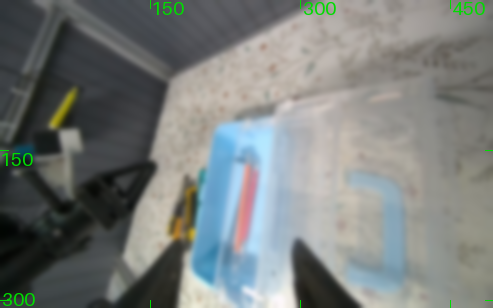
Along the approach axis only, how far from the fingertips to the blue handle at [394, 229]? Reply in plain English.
That'd be 8.2 cm.
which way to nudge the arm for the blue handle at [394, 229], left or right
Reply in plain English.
Right.
